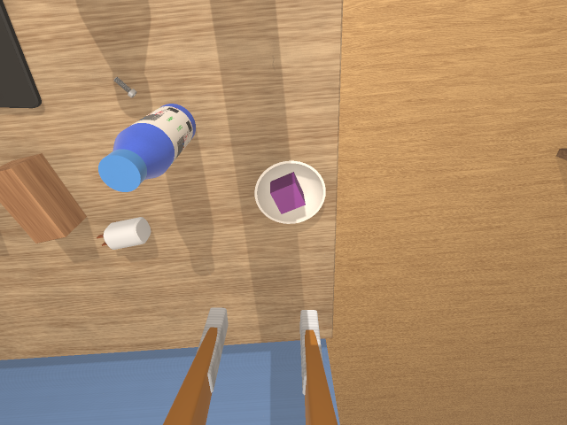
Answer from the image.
The block at pixel [38, 199] is at a depth of 0.329 metres.
Looking through the camera, the bolt at pixel [125, 87] is about 0.305 metres away.
The block at pixel [38, 199] and the bottle at pixel [147, 148] are 0.202 metres apart.
Comparing how far the plug at pixel [126, 233] and the bottle at pixel [147, 148] are from the camera, the farther is the plug.
In terms of distance to the camera, between the point at [237, 322] and the bowl at pixel [306, 184] the larger belongs to the point at [237, 322].
In terms of distance to the camera, between the cube at pixel [287, 193] and the point at [417, 393] the larger belongs to the point at [417, 393].
The point at [377, 105] lies at roughly 0.993 metres from the camera.
